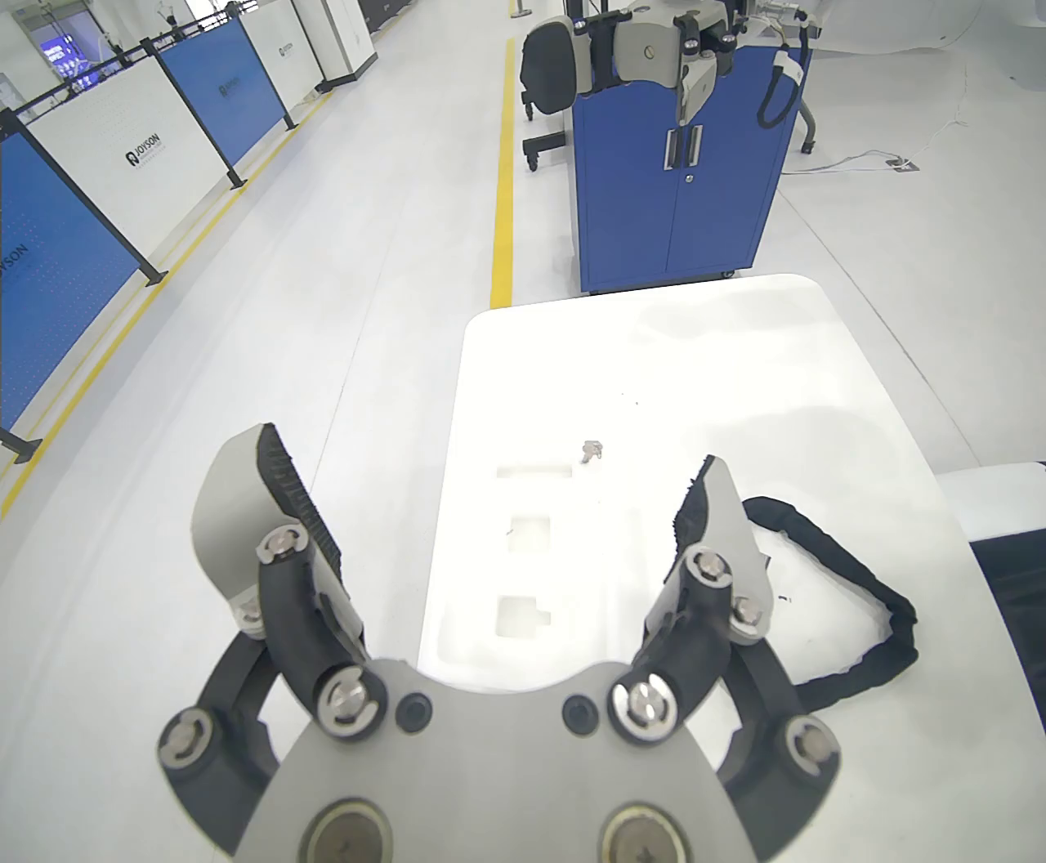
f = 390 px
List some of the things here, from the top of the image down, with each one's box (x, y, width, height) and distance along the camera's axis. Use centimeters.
white barrier panel: [240, 0, 83, 110]; 367.7 cm
blue barrier panel: [161, 20, 123, 145]; 304.8 cm
blue metal cabinet: [567, 47, 233, 246]; 127.3 cm
white barrier panel: [29, 57, 197, 199]; 239.5 cm
black fabric strap: [744, 497, 175, 215]; 31.9 cm

